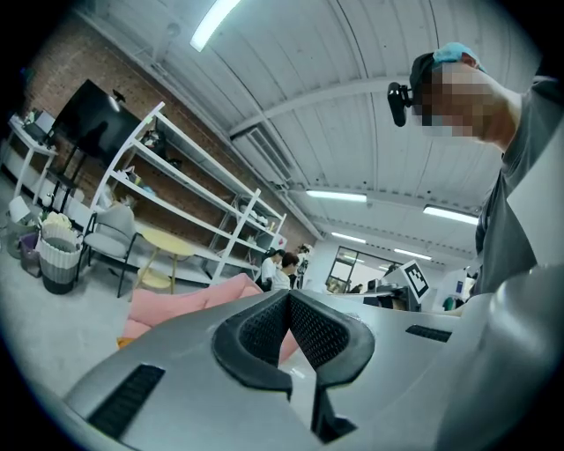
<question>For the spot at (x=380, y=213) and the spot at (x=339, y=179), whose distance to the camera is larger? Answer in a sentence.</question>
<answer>As for the spot at (x=380, y=213) and the spot at (x=339, y=179), the farther away is the spot at (x=380, y=213).</answer>
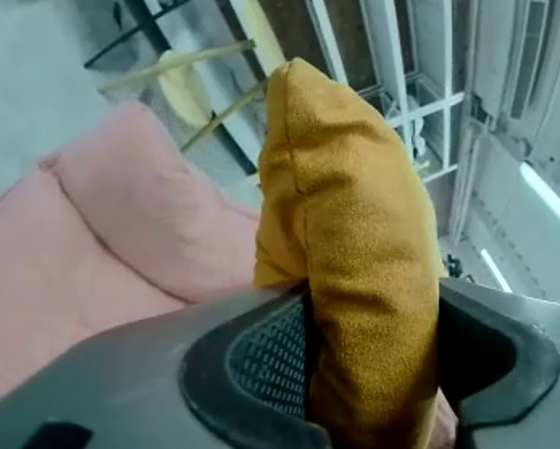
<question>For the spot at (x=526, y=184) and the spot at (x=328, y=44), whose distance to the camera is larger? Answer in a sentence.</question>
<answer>As for the spot at (x=526, y=184) and the spot at (x=328, y=44), the farther away is the spot at (x=526, y=184).</answer>
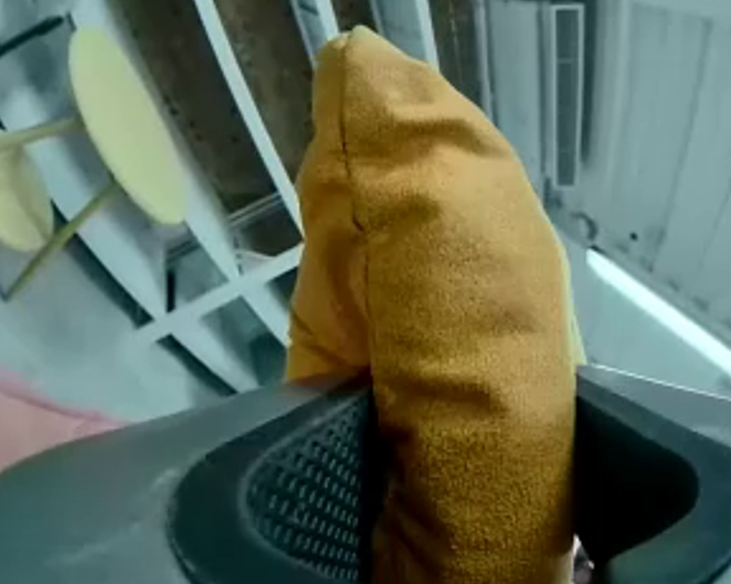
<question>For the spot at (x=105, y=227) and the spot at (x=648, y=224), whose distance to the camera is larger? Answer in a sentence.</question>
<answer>As for the spot at (x=105, y=227) and the spot at (x=648, y=224), the farther away is the spot at (x=648, y=224).</answer>
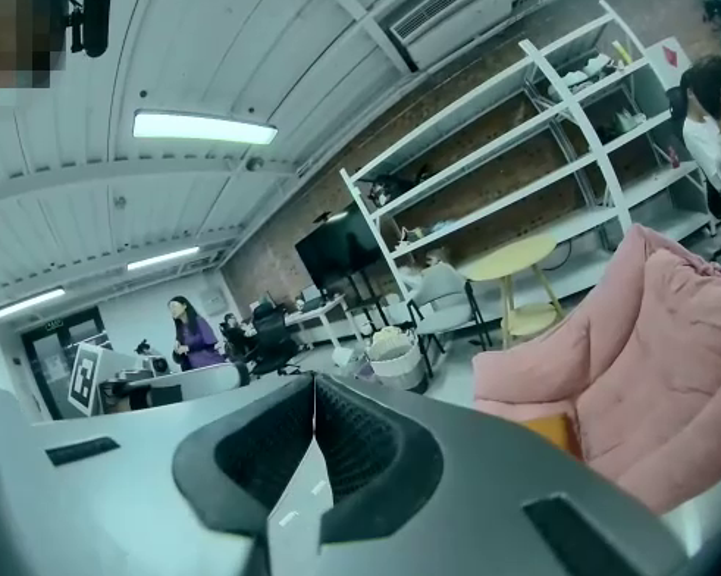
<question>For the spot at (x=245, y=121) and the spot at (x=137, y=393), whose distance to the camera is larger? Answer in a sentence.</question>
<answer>As for the spot at (x=245, y=121) and the spot at (x=137, y=393), the farther away is the spot at (x=245, y=121).</answer>
